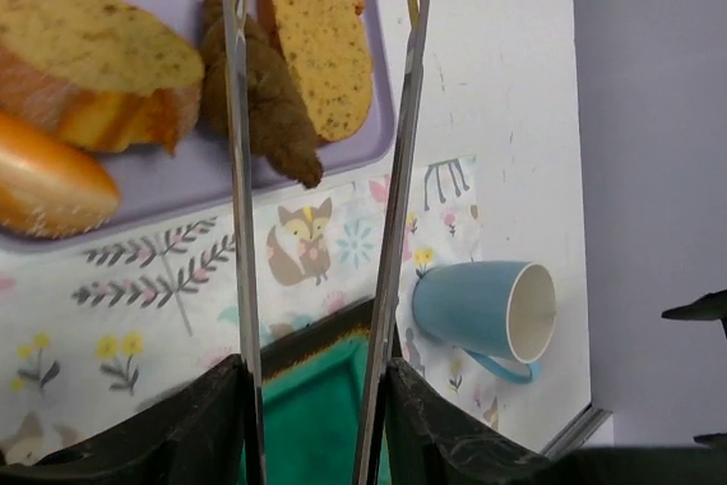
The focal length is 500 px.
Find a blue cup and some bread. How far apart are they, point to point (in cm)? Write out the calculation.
Blue cup: pixel (491, 309), depth ≈ 38.9 cm
Bread: pixel (92, 70), depth ≈ 22.4 cm
Offset across the image ≈ 25.5 cm
Depth offset = 38.9 − 22.4 = 16.5 cm
Distance = √(offset across the image² + depth offset²) = √(25.5² + 16.5²) = 30.4 cm
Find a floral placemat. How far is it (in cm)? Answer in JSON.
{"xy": [55, 347], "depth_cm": 27.1}
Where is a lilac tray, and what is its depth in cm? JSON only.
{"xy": [162, 188], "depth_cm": 29.6}
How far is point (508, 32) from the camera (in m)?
0.514
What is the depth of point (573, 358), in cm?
69.4
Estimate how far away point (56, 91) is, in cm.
21.5
